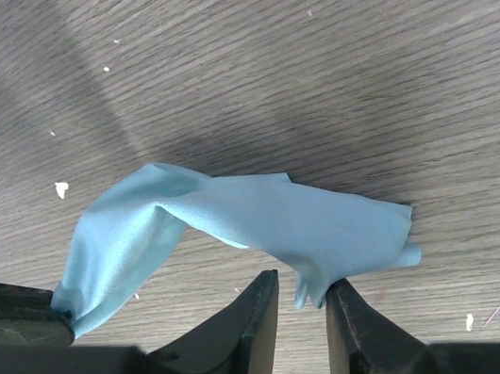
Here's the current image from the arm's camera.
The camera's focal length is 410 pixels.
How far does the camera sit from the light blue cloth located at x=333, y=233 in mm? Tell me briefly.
Maybe 126mm.
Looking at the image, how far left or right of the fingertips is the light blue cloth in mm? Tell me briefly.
Best guess: 11mm right.
